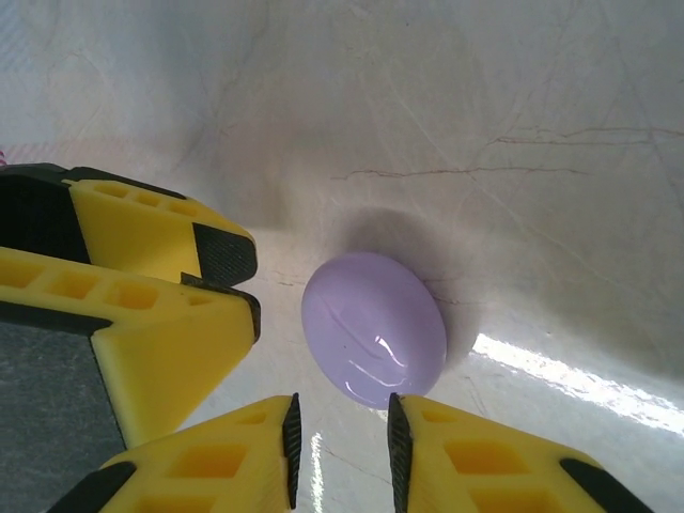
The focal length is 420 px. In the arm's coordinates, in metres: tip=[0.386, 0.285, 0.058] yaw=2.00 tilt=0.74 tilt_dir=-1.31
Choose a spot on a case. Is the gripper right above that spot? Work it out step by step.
Case: pixel (374, 329)
Going straight down, the gripper lands at: (412, 363)
Error right in the image ≈ -0.011 m
Error up in the image ≈ 0.007 m
Image right, in the arm's axes = (cos(yaw), sin(yaw)) = (cos(2.00), sin(2.00)) = (-0.416, 0.909)
Image up, in the arm's axes = (-sin(yaw), cos(yaw)) = (-0.909, -0.416)
Move = error right × image right + error up × image up = -0.011 × (-0.416, 0.909) + 0.007 × (-0.909, -0.416) = (-0.002, -0.013) m
Target = tip + move = (0.386, 0.285) + (-0.002, -0.013) = (0.384, 0.272) m
Distance to move = √((-0.002)² + (-0.013)²) = 0.013 m
Lined up (within 0.02 m)? 0.013 < 0.02, so yes
